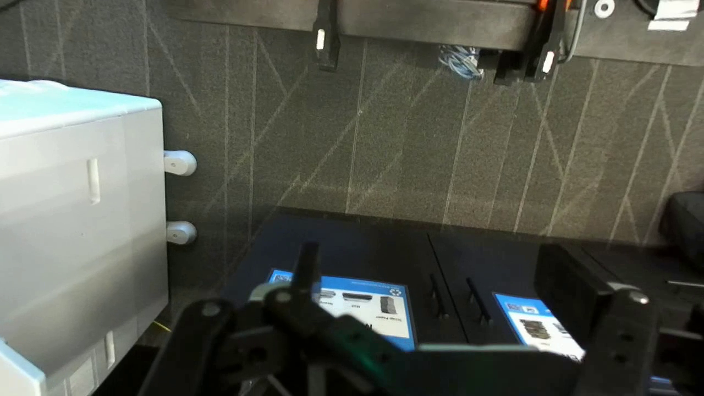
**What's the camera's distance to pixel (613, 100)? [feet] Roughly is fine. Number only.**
4

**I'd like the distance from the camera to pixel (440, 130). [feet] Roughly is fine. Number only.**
4

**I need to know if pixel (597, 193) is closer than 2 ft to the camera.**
no

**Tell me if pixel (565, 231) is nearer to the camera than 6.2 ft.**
yes

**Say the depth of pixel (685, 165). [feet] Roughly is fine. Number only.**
4

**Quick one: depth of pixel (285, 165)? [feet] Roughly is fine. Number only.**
4

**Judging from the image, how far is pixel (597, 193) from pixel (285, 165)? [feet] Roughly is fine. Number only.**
3

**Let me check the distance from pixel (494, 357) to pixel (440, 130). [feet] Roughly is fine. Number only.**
4

